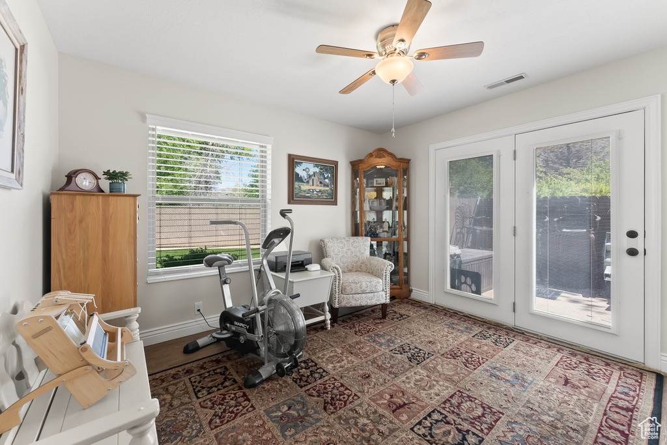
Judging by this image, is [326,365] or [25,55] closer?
[25,55]

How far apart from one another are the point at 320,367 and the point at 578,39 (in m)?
3.22

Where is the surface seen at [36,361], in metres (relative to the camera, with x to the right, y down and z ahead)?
(-1.37, 0.64, 1.29)

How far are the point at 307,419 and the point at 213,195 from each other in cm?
230

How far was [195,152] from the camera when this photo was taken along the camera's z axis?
9.56ft

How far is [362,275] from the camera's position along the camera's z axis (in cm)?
346

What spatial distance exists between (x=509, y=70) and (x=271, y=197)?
2.74 metres

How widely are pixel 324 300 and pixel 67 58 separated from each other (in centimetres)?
315

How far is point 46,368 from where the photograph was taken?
4.39 feet

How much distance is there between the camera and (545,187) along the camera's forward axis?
9.33 ft

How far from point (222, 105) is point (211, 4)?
1.36m

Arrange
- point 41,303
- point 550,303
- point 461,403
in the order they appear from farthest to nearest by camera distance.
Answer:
1. point 550,303
2. point 461,403
3. point 41,303

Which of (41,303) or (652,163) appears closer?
(41,303)

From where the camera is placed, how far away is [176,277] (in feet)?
9.21

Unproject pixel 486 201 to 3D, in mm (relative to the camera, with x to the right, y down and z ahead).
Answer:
(1815, -248, 3322)

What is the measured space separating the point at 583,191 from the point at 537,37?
145cm

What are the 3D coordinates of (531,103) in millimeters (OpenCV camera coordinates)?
(2075, -1247, 2924)

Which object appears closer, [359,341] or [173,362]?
[173,362]

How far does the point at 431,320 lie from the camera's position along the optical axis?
3.28 metres

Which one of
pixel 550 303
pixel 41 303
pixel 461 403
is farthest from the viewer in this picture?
pixel 550 303

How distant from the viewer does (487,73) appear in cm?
262

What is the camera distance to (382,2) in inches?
67.9

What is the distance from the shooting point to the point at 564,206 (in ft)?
8.92
